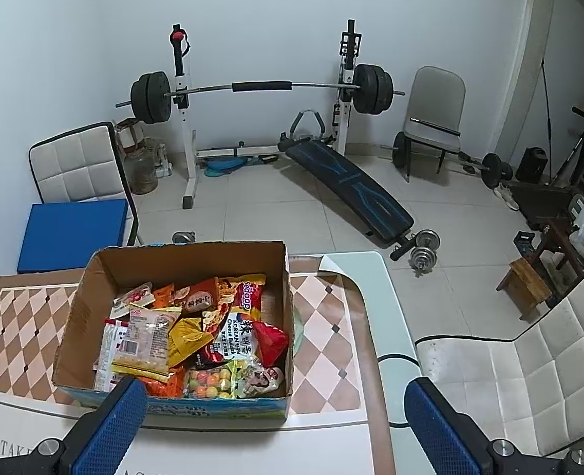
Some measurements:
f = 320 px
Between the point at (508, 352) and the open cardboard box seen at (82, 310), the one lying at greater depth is the point at (508, 352).
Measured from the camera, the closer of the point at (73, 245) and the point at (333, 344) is the point at (333, 344).
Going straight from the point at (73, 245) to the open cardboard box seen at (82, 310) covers 24.5 inches.
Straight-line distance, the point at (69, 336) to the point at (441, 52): 87.8 inches.
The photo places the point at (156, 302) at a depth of 17.2 inches.
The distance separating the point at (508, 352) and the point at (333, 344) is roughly 24.4 inches.
